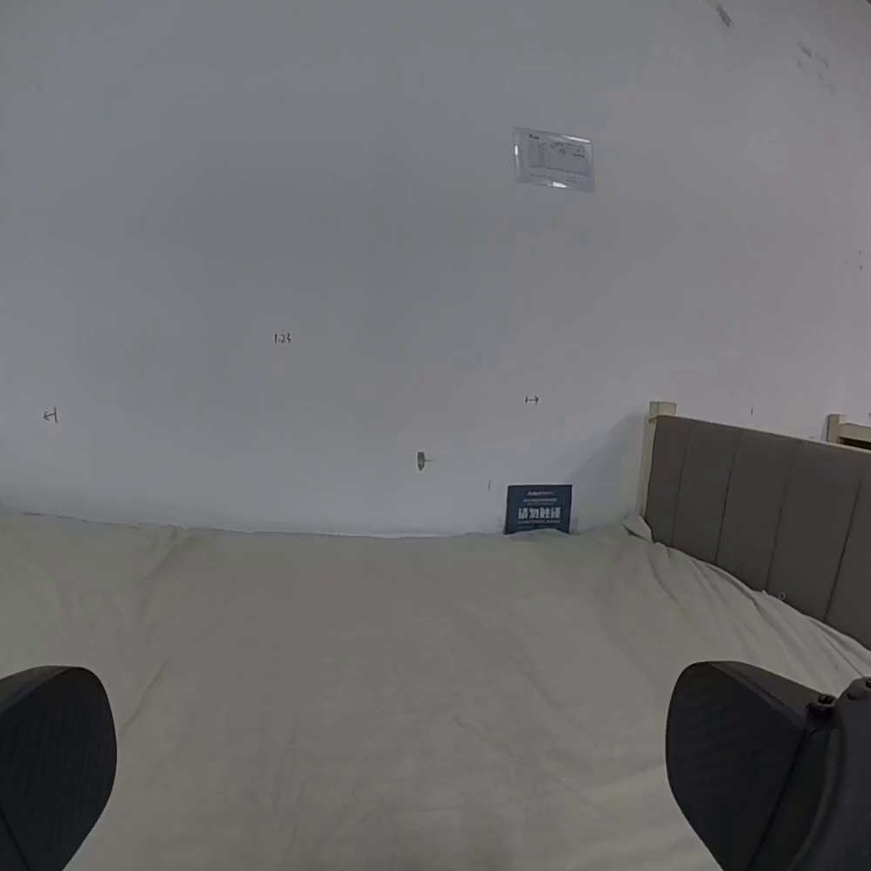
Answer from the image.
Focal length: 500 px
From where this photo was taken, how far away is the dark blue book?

122.4 cm.

